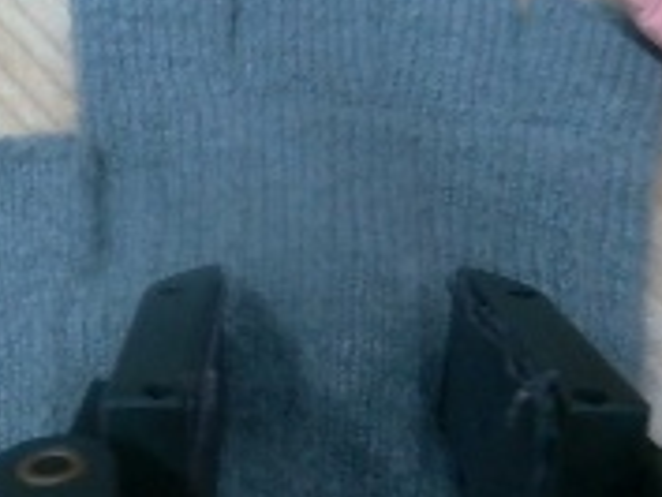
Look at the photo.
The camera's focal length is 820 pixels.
Judge whether the grey palm @ [364, 99] lies more than 0.056m away from the camera. Answer yes or no. Answer: yes
Could you estimate how far point [230, 319] is from the camera? Answer: 0.096m
What's the range from the camera to point [5, 39]? Answer: 0.135m
Say how far point [289, 435] is from the grey palm @ [364, 99]. Answer: 0.045m
Tell me the distance from the viewpoint to point [491, 177]. Answer: 0.106m
